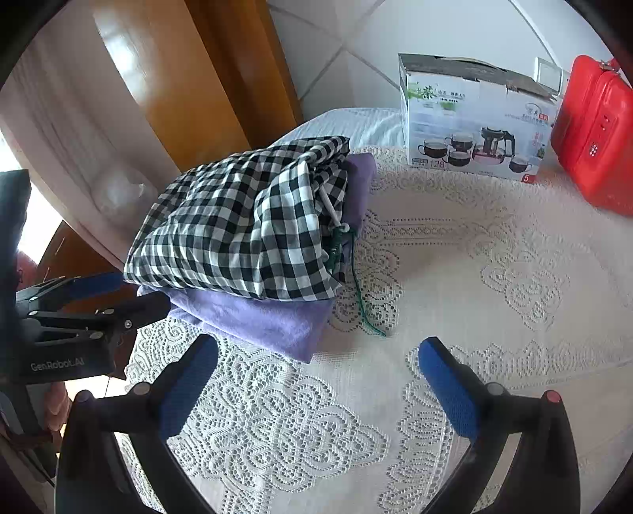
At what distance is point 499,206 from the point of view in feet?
0.75

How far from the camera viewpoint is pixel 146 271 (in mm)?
212

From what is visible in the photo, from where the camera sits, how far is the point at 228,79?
0.42m

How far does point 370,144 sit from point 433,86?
0.15 m

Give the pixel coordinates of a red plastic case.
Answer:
(593, 134)

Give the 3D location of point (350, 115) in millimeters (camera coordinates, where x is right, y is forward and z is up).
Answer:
(66, 401, 289)

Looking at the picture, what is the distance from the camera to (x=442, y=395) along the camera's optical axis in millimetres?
80

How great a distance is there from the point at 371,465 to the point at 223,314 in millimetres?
185

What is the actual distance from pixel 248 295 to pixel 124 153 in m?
1.09

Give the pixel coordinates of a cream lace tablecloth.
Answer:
[276,426]

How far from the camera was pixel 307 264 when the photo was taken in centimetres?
17.7

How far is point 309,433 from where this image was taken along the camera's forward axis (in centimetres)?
16.2

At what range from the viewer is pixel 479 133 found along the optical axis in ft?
0.70

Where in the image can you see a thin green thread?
(362, 309)

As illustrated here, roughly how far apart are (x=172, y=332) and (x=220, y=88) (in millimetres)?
522

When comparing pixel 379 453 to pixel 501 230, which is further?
pixel 501 230

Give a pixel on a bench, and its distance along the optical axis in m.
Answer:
(494, 244), 0.208 m

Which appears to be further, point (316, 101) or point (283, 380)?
point (316, 101)

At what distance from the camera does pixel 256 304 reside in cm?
20.6

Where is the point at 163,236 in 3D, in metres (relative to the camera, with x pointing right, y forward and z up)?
(-0.146, 0.199, 0.028)

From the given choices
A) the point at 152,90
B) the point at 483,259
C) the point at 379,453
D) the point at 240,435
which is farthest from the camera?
the point at 152,90
